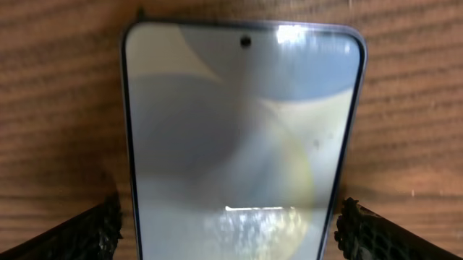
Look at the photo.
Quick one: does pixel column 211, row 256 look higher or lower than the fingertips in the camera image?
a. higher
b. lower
b. lower
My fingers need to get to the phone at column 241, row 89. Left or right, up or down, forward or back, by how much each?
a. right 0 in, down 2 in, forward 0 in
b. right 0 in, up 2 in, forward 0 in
b. right 0 in, up 2 in, forward 0 in
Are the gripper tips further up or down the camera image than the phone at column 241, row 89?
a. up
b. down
b. down
